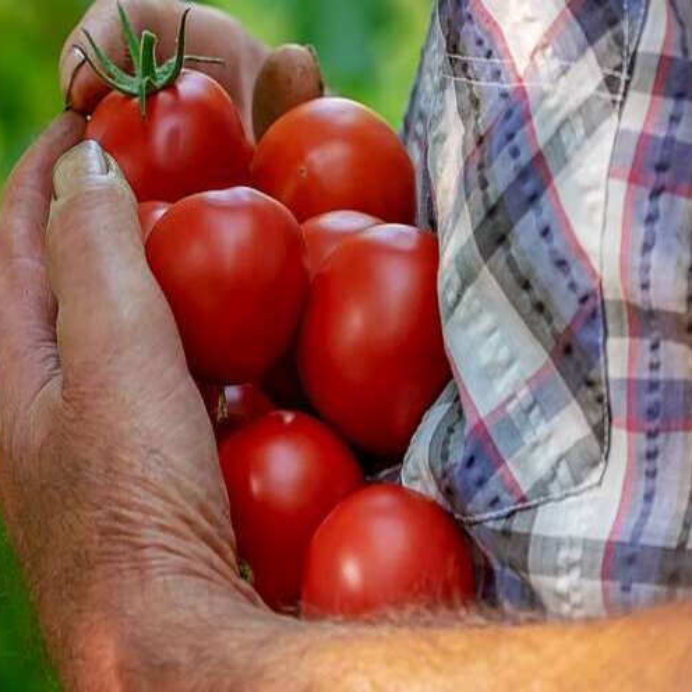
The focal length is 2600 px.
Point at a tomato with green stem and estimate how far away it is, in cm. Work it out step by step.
Position in the image: (168, 123)
Opposite edges: (85, 31), (221, 189)
Size in pixels = √((221 - 85)² + (189 - 31)²) = 208 px
Physical size ≈ 6.4 cm
Distance = focal length × physical size / size in pixels = 2600 × 6.4 / 208 = 80.0 cm
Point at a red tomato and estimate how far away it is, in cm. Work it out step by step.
Position in the image: (375, 338)
Opposite edges: (367, 449), (384, 226)
Size in pixels = √((384 - 367)² + (449 - 226)²) = 224 px
Physical size ≈ 6.4 cm
Distance = focal length × physical size / size in pixels = 2600 × 6.4 / 224 = 74.3 cm
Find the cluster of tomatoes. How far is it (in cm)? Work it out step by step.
Position in the image: (296, 327)
Opposite edges: (183, 25), (388, 607)
Size in pixels = √((388 - 183)² + (607 - 25)²) = 617 px
Physical size ≈ 17.6 cm
Distance = focal length × physical size / size in pixels = 2600 × 17.6 / 617 = 74.2 cm
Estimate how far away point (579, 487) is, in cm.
66.9
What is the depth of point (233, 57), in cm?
93.5
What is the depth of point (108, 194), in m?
0.758
